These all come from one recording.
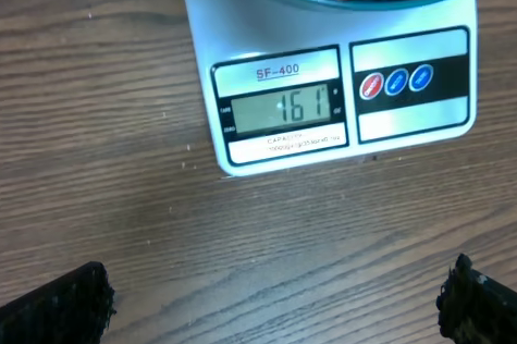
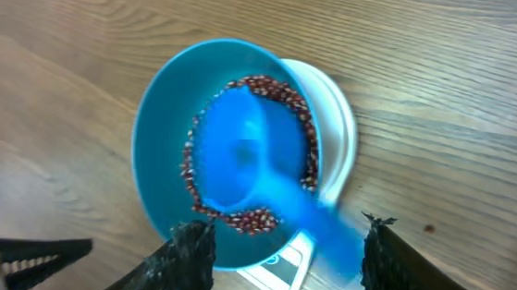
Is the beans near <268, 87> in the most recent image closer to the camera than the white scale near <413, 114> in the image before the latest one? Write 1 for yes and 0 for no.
0
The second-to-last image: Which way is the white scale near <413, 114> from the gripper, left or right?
right
